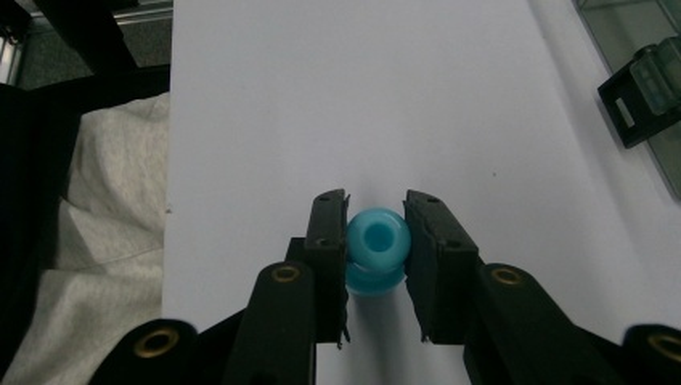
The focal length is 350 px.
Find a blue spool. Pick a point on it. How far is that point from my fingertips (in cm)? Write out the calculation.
Where the fingertips would meet: at (367, 212), depth ≈ 11.2 cm
Blue spool: at (379, 238), depth ≈ 9.2 cm
Forward = object depth - fingertip depth = 9.2 - 11.2 = -2.0 cm
Right of the fingertips ≈ 0.2 cm
Down from the fingertips ≈ 0.6 cm
Total distance = √(forward² + right² + down²) = √((-2.0)² + 0.2² + 0.6²) = 2.1 cm
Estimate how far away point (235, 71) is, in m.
0.163
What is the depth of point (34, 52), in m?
1.060
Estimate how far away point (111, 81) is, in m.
0.392
